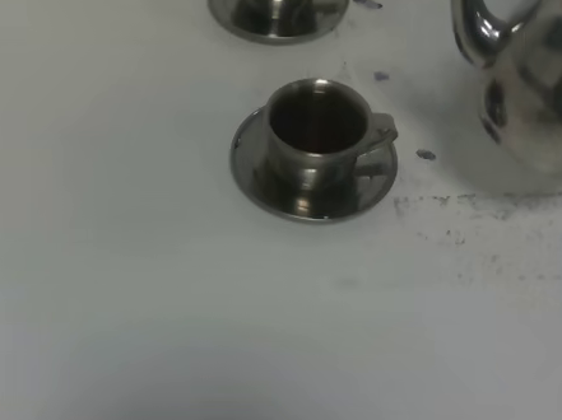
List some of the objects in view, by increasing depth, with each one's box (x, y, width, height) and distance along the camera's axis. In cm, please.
- metal saucer: [231, 108, 167, 116]; 44.1 cm
- metal cup: [232, 79, 166, 142]; 44.1 cm

